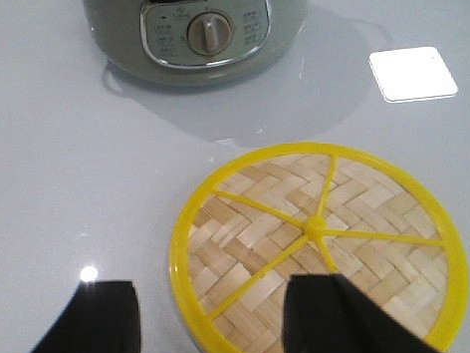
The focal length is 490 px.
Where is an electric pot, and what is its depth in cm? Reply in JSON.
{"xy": [177, 17], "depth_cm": 43.7}
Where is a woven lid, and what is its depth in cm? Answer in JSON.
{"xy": [297, 208], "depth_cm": 38.1}
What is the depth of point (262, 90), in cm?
52.5
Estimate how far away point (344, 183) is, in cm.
40.0
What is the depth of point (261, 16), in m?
0.46
